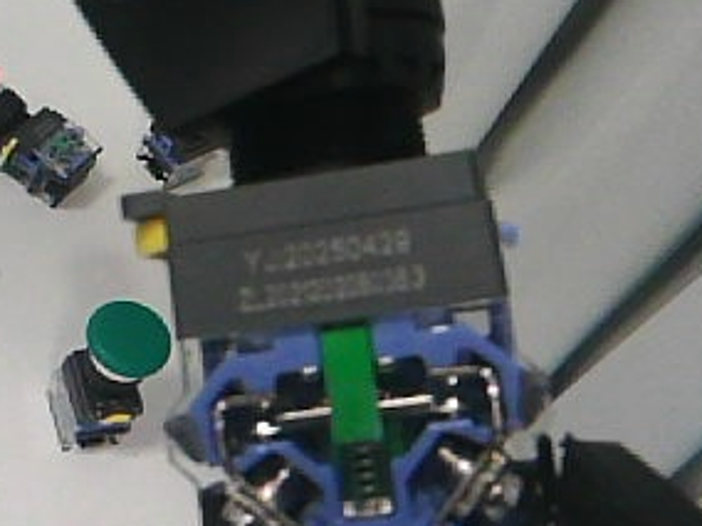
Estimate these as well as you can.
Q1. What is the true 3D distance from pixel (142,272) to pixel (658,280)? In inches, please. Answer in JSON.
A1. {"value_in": 10.4}

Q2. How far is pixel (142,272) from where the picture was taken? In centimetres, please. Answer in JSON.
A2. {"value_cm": 64.8}

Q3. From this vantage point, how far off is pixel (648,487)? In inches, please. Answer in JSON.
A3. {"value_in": 4.2}

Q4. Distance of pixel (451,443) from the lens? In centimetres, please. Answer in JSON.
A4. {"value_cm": 12.9}

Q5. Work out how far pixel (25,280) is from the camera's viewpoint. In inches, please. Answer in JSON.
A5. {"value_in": 24.1}

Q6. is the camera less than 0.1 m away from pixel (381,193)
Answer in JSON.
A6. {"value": false}

